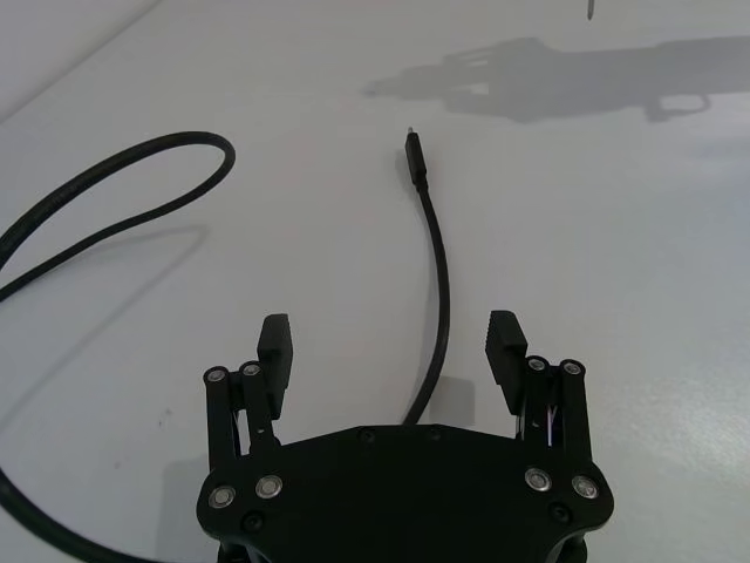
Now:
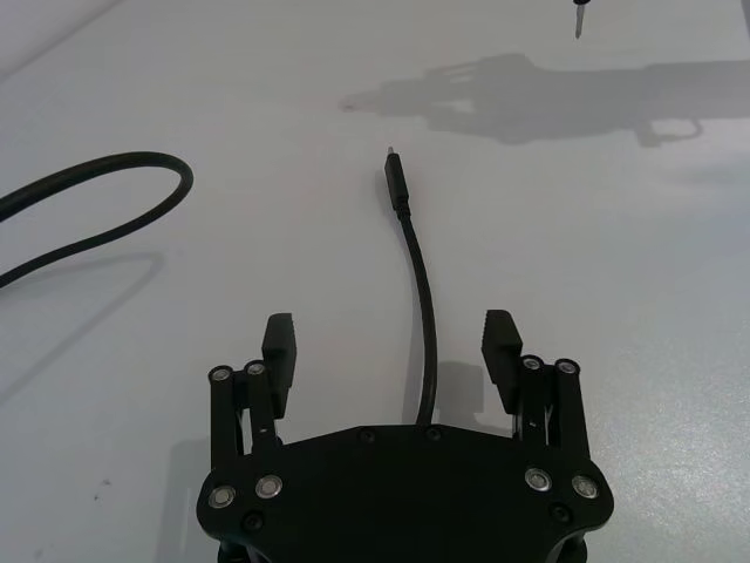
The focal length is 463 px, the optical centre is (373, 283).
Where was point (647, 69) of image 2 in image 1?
[659, 48]
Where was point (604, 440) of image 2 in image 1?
[601, 382]
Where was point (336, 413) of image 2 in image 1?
[362, 360]
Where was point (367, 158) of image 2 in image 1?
[388, 139]
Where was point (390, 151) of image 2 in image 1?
[410, 131]
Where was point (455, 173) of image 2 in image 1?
[470, 150]
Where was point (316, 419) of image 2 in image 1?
[345, 365]
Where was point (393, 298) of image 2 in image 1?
[412, 262]
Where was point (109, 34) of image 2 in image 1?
[148, 32]
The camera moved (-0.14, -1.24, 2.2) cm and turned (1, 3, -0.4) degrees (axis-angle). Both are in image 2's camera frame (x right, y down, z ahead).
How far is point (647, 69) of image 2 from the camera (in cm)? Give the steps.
Same point in image 1: (659, 48)
Lens distortion: small
Corrected for the turn = (659, 48) rotated by (-1, -3, 0.4) degrees = (626, 67)
Disparity in x = 626 - 647 = -21 px
Pixels from centre = 626 - 373 = 253 px
Depth = (focal length * move right - pixels from centre * move ahead) / disparity = (463 * (-0.14) - 253 * 2.2) / (-21) = (-64.82 - 556.6) / (-21) = -621.42 / (-21) = 29.6 cm
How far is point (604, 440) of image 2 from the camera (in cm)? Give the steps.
Same point in image 1: (601, 382)
Lens distortion: small
Corrected for the turn = (601, 382) rotated by (-1, -3, 0.4) degrees = (572, 389)
Disparity in y = 389 - 440 = -51 px
Pixels from centre = 389 - 283 = 106 px
Depth = (focal length * move down - pixels from centre * move ahead) / disparity = (463 * (-1.24) - 106 * 2.2) / (-51) = (-574.12 - 233.2) / (-51) = -807.32 / (-51) = 15.8 cm
